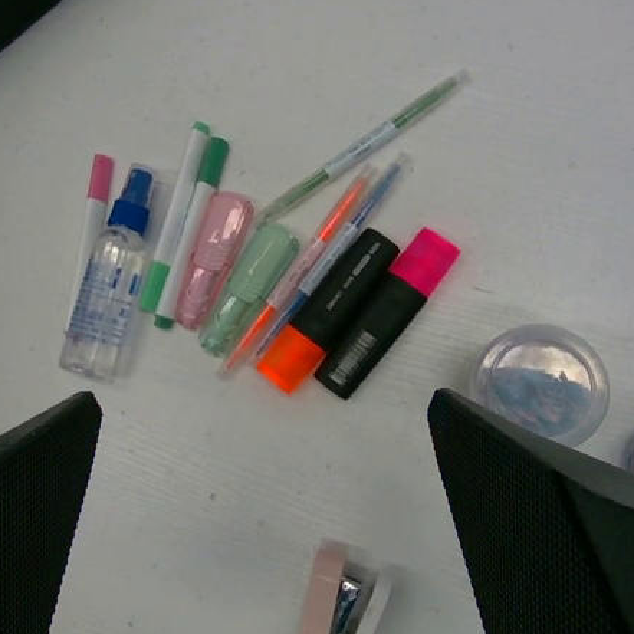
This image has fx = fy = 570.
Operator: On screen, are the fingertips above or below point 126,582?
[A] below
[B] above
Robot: B
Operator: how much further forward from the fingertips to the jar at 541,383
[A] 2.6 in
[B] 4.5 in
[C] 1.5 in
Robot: A
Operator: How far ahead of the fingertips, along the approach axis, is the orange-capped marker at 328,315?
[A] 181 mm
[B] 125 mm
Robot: B
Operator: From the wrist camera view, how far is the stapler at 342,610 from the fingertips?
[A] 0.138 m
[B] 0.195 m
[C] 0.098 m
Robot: B
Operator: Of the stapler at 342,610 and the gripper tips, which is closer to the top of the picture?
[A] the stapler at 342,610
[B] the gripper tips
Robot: B
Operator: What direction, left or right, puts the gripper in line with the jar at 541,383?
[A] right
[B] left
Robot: A
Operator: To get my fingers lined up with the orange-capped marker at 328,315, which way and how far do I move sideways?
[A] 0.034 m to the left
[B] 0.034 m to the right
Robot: B
